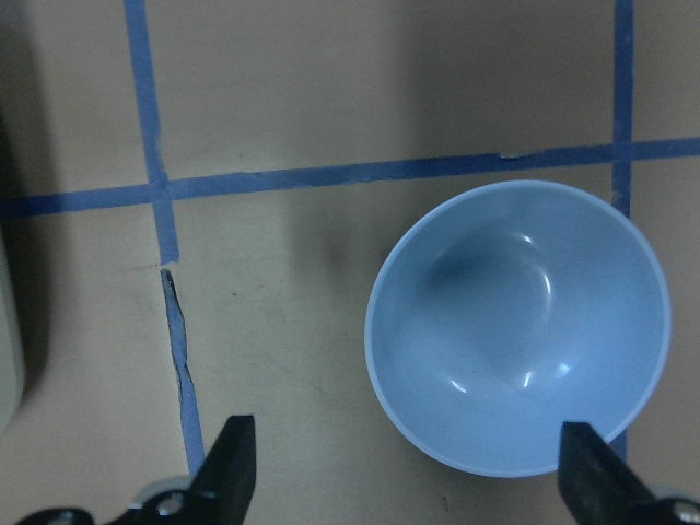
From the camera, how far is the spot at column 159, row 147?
22.8 centimeters
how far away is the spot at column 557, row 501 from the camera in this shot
27.0 centimeters
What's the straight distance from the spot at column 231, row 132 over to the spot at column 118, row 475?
17.9 centimeters
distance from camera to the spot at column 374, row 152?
23.2 centimeters
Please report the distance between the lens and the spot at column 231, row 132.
22.8 centimeters
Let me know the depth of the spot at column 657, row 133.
23.6 centimeters
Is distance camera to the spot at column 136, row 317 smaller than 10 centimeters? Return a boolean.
false
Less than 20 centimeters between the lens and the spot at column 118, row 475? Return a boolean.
false
